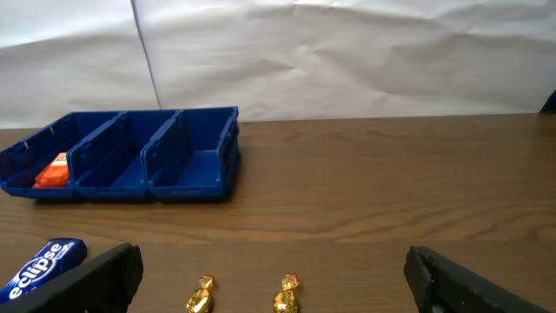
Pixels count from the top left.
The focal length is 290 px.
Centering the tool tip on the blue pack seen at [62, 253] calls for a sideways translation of 223 millimetres left.
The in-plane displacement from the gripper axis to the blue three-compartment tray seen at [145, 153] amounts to 170 millimetres left and 89 millimetres down.
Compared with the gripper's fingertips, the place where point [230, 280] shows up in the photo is lower.
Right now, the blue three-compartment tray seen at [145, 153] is 308 millimetres from the gripper tips.
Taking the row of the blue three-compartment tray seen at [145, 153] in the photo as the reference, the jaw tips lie below it.
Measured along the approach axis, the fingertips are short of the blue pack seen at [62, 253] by 133 millimetres.
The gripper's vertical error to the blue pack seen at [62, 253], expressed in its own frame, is 150 millimetres down.
